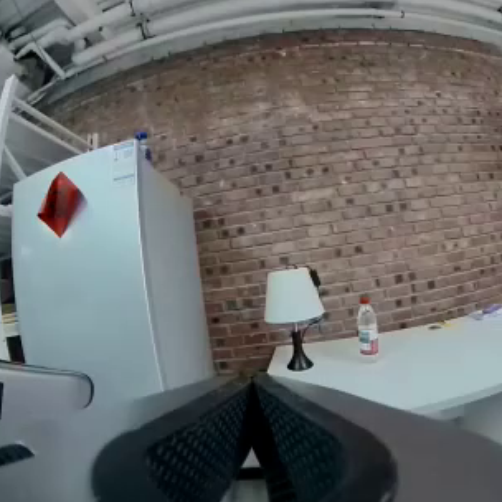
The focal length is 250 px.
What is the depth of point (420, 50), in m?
1.185
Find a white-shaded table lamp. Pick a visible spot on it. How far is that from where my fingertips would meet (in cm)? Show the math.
Where the fingertips would meet: pixel (238, 366), depth ~ 10.7 cm
White-shaded table lamp: pixel (294, 303), depth ~ 79.0 cm
Ahead = object depth - fingertip depth = 79.0 - 10.7 = 68.3 cm
Right of the fingertips ~ 13.9 cm
Down from the fingertips ~ 12.2 cm
Straight-line distance = sqrt(ahead**2 + right**2 + down**2) = sqrt(68.3**2 + 13.9**2 + 12.2**2) = 70.8 cm
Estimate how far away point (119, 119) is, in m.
1.334
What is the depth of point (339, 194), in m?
1.173
